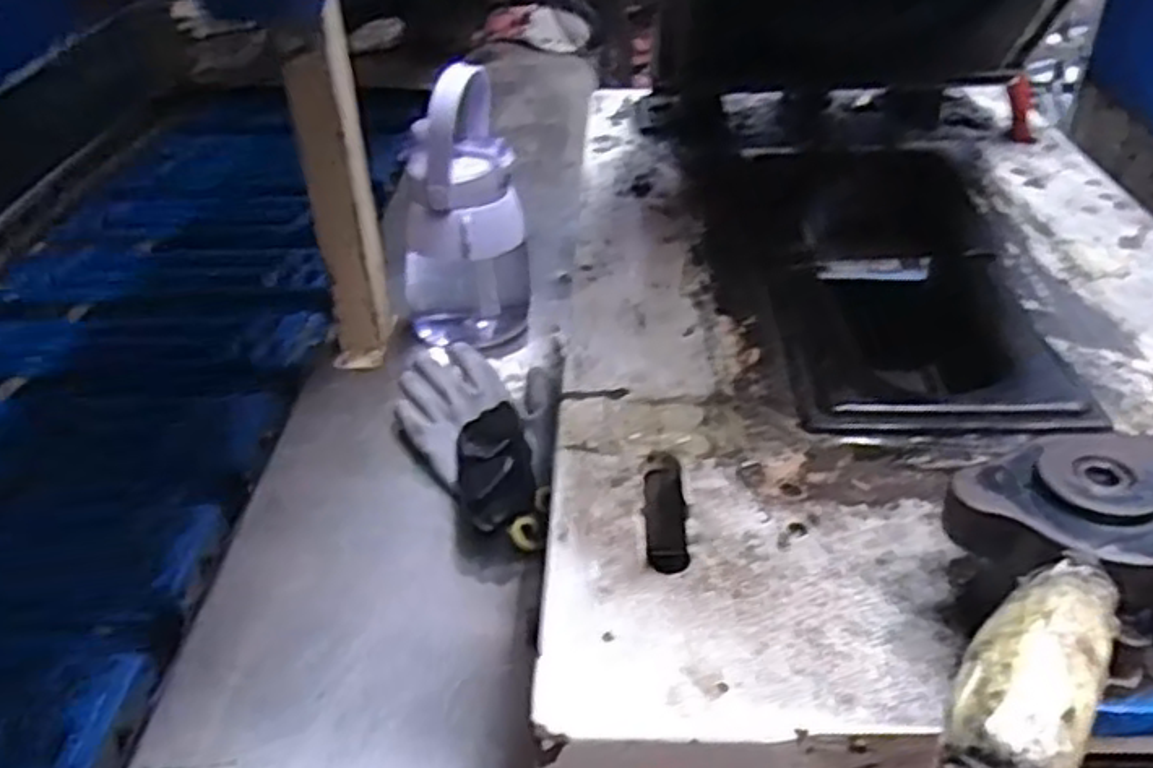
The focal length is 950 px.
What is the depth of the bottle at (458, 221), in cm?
80.1
